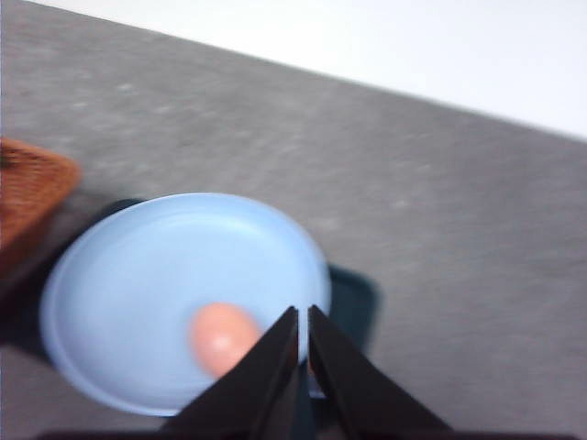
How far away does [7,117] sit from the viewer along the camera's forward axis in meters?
0.509

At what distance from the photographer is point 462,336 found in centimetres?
34.3

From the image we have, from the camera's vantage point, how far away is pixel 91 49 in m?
0.675

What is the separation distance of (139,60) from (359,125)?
366mm

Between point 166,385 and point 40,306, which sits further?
point 40,306

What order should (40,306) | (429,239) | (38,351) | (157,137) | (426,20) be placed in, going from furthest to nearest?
(426,20) > (157,137) > (429,239) > (40,306) > (38,351)

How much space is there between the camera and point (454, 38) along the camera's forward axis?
0.605 metres

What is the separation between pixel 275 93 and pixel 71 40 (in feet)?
1.191

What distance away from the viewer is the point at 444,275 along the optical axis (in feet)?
1.286

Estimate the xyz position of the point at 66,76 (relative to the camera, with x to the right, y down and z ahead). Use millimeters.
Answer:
(-338, -206, 601)

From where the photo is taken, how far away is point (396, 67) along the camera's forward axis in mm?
658

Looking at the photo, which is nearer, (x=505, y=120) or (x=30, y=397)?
(x=30, y=397)

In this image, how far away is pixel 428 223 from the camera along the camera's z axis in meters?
0.446

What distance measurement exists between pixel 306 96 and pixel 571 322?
1.473ft

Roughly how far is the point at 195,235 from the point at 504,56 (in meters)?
0.512

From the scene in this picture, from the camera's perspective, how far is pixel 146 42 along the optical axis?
0.716 meters

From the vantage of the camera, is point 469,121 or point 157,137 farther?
point 469,121

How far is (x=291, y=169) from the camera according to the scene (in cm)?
49.2

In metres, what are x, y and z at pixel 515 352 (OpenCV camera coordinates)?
(0.173, 0.108, 0.338)

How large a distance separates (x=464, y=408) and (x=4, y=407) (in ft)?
1.020

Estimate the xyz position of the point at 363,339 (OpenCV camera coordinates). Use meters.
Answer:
(0.049, 0.094, 0.324)

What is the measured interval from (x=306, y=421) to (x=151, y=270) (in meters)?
0.170

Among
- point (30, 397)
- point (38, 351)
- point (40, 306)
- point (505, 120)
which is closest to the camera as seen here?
point (30, 397)
